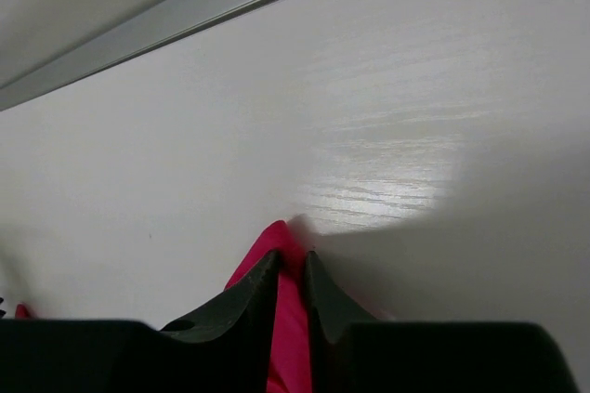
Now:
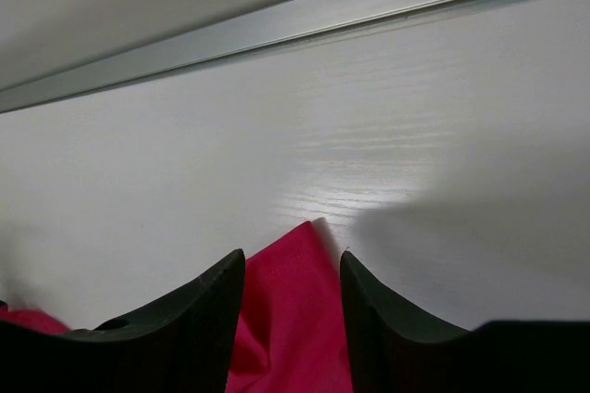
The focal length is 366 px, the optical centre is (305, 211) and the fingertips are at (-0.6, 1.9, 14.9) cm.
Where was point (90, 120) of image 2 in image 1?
[91, 110]
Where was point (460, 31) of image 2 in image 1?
out of view
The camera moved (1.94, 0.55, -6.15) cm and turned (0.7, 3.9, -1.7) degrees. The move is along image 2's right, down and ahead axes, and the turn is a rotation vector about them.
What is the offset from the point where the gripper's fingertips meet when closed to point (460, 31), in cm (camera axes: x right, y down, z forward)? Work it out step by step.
Match in image 1: out of view, so can't triangulate
Depth by eye: about 14.5 cm
Right of the camera = (x - centre x) * depth / focal length = (460 - 305) * 14.5 / 366 = 6.1 cm
Down from the camera = (y - centre y) * depth / focal length = (31 - 211) * 14.5 / 366 = -7.1 cm
Offset = (right, down, depth) - fingertips = (6.1, -7.1, 14.5) - (-0.6, 1.9, 14.9) = (6.7, -9.0, -0.4) cm
If I closed now, would that point be between the fingertips? no
